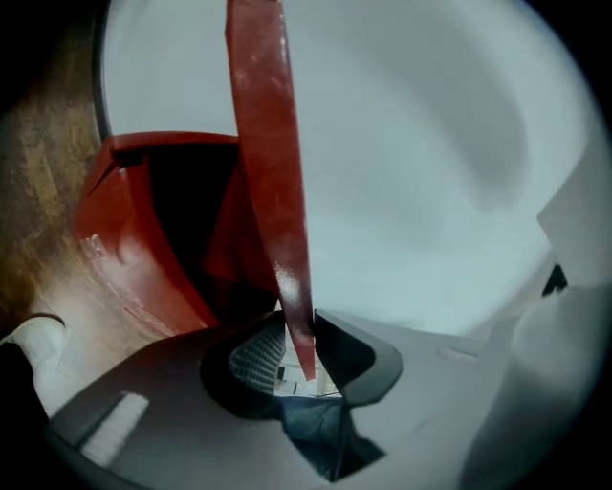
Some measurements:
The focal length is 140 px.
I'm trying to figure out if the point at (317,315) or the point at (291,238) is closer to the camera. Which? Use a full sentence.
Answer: Depth-wise, of the point at (317,315) and the point at (291,238), the nearer is the point at (291,238).
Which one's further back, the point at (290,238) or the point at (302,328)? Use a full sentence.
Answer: Between the point at (290,238) and the point at (302,328), the more distant from the lens is the point at (302,328).
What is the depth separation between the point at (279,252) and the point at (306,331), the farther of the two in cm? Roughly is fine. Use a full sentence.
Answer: Compared with the point at (279,252), the point at (306,331) is farther from the lens by 4 cm.
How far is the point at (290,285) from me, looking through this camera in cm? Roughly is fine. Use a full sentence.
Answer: The camera is separated from the point at (290,285) by 7 cm.
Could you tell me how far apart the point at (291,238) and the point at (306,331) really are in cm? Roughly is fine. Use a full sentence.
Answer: The actual distance between the point at (291,238) and the point at (306,331) is close to 8 cm.
